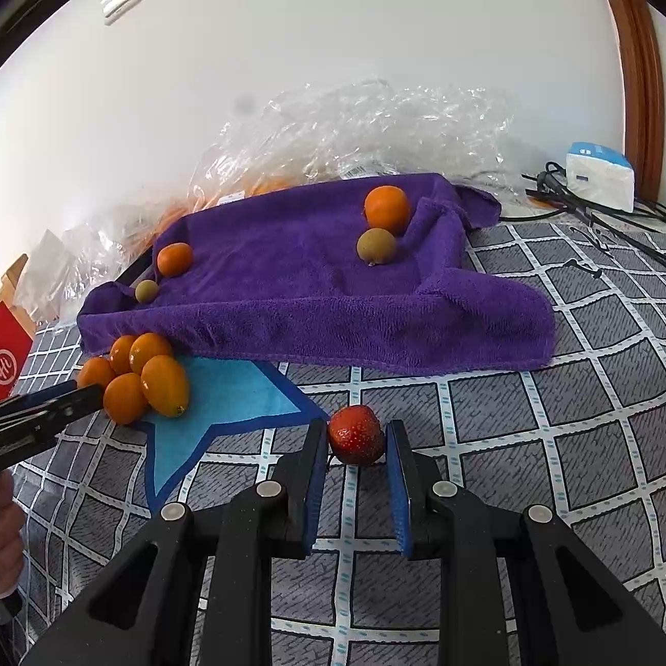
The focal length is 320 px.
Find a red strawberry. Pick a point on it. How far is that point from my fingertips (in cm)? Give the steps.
Where the fingertips would meet: pixel (359, 435), depth ≈ 12.9 cm
Red strawberry: pixel (354, 431), depth ≈ 10.7 cm
Ahead = object depth - fingertip depth = 10.7 - 12.9 = -2.2 cm
Right of the fingertips ≈ -0.2 cm
Down from the fingertips ≈ -0.8 cm
Total distance = sqrt(ahead^2 + right^2 + down^2) = sqrt((-2.2)^2 + (-0.2)^2 + (-0.8)^2) = 2.3 cm
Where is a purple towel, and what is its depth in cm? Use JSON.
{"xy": [277, 283], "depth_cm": 23.0}
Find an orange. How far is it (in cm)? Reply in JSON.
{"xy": [164, 380], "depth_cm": 15.6}
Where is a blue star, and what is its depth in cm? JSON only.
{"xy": [235, 396], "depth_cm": 16.7}
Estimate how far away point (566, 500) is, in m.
0.09
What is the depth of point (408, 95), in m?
0.28
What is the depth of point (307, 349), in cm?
16.5
